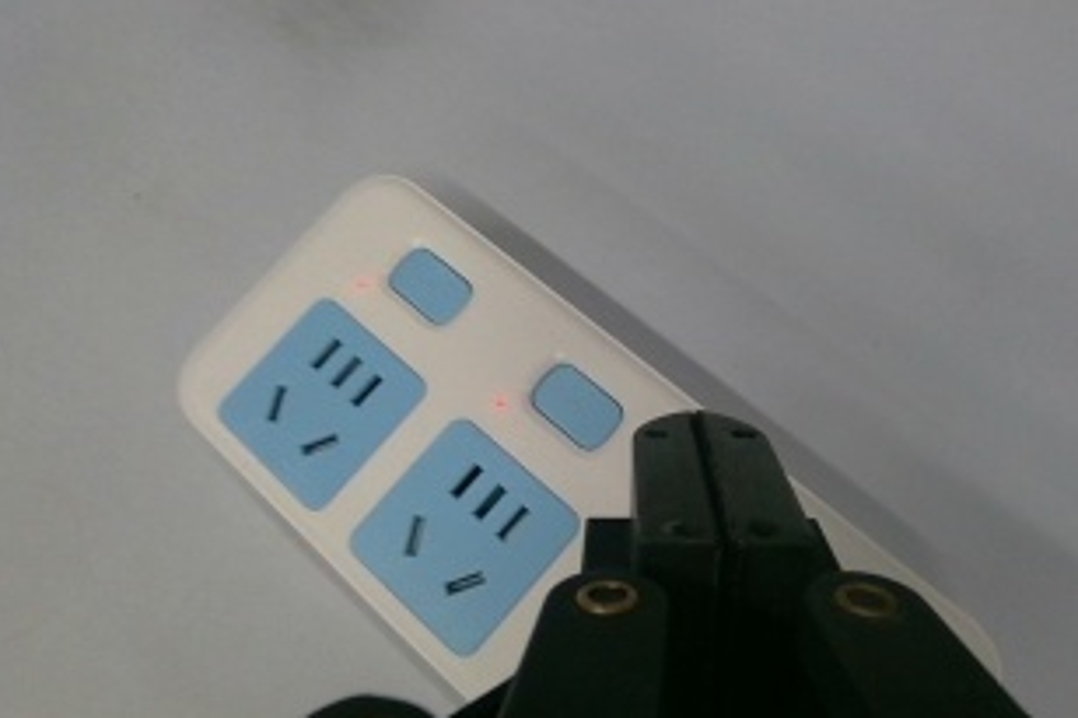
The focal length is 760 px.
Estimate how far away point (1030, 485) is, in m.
0.164
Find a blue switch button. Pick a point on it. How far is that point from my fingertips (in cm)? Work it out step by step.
Where the fingertips would meet: pixel (675, 460), depth ≈ 11.2 cm
Blue switch button: pixel (575, 408), depth ≈ 14.9 cm
Ahead = object depth - fingertip depth = 14.9 - 11.2 = 3.7 cm
Right of the fingertips ≈ -1.6 cm
Down from the fingertips ≈ -0.8 cm
Straight-line distance = √(ahead² + right² + down²) = √(3.7² + (-1.6)² + (-0.8)²) = 4.1 cm
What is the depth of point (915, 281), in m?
0.176
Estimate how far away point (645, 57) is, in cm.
19.9
